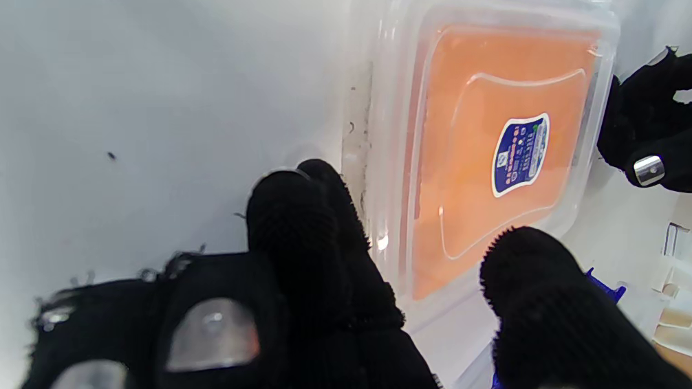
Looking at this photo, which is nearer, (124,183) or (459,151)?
(124,183)

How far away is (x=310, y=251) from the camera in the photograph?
7.3cm

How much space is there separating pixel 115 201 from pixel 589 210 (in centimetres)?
36.5

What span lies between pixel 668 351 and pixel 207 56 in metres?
1.017

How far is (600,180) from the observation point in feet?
1.111

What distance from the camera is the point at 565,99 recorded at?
9.02 inches

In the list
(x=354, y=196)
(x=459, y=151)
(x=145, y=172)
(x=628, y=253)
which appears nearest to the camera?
(x=145, y=172)

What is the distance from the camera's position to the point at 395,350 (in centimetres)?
7.2

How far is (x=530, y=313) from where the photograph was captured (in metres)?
0.064

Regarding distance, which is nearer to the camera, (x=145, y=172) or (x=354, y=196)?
(x=145, y=172)

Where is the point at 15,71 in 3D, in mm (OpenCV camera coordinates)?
(-63, -24, 70)

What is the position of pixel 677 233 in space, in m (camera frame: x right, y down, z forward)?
(0.793, 0.094, 0.915)

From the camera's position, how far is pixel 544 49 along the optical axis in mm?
199

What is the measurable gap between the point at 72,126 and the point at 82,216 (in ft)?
0.065

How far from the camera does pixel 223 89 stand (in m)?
0.098

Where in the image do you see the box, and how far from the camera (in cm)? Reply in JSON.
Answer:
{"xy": [489, 150], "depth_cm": 18.5}

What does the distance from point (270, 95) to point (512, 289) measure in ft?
0.259

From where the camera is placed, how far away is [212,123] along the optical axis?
0.322ft
